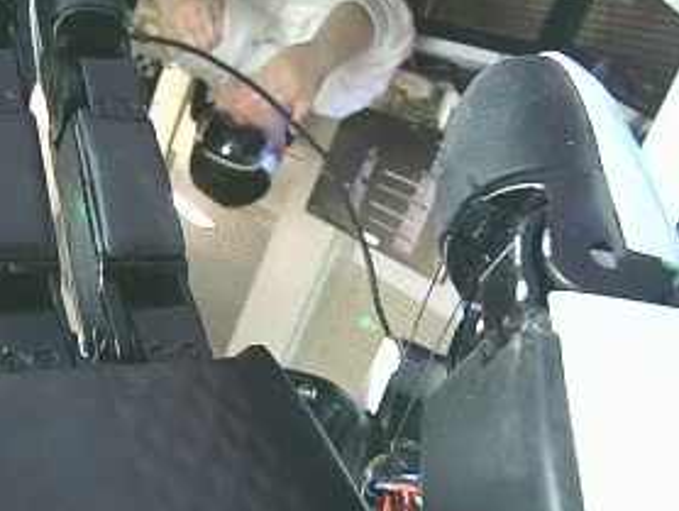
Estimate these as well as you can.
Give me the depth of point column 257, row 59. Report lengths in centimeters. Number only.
151.0

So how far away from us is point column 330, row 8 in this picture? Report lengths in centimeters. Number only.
147.3

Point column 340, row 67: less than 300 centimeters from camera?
Yes

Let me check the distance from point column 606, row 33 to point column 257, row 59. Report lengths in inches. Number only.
27.3

